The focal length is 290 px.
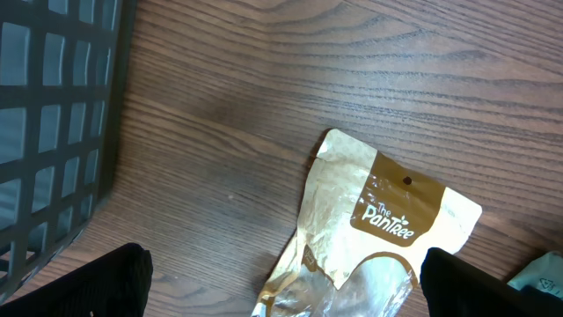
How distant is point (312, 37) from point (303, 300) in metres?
0.22

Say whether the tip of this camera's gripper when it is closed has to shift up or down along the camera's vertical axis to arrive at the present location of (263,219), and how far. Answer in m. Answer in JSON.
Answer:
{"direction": "down", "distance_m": 0.022}

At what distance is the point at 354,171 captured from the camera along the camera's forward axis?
0.23 m

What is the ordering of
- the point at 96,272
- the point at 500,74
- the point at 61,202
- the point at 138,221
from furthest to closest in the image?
the point at 138,221 → the point at 500,74 → the point at 61,202 → the point at 96,272

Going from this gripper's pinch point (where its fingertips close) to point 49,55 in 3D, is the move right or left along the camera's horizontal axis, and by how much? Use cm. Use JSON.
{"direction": "left", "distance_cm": 11.4}

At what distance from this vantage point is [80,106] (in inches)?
6.88

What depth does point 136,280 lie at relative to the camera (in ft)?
0.30

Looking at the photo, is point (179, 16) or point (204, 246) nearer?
point (179, 16)

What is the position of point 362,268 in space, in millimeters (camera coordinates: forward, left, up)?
(238, -67, -91)

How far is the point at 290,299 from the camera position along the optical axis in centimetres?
25.0

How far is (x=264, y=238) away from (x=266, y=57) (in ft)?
0.53

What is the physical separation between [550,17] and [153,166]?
0.34 m

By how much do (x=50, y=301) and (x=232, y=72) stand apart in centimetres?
20.4

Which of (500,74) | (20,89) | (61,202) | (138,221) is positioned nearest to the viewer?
(20,89)

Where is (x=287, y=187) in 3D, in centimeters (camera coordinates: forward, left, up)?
(25.5, -0.4, -2.5)

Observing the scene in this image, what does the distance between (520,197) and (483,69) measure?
11.7 cm

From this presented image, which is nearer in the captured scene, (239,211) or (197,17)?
(197,17)

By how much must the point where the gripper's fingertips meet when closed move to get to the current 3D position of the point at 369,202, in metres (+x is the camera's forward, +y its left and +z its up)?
(0.129, -0.069, -0.001)

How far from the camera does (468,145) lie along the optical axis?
238mm

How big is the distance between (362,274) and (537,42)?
0.748 feet

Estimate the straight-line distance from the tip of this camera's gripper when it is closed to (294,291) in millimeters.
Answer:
178

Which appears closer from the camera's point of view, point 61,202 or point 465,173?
point 61,202

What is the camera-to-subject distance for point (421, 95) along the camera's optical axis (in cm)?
23.2

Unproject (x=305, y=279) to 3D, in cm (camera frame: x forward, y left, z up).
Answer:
(24.9, -2.0, -10.5)

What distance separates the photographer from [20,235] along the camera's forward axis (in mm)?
149

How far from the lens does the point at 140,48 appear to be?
236mm

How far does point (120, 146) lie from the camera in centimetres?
25.5
